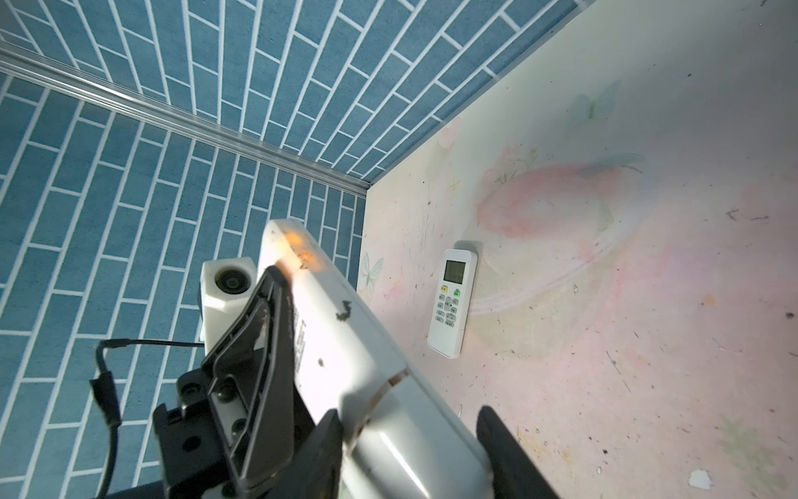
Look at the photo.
**The white remote control: nearer than 70 centimeters to the end effector's fingertips?**
Yes

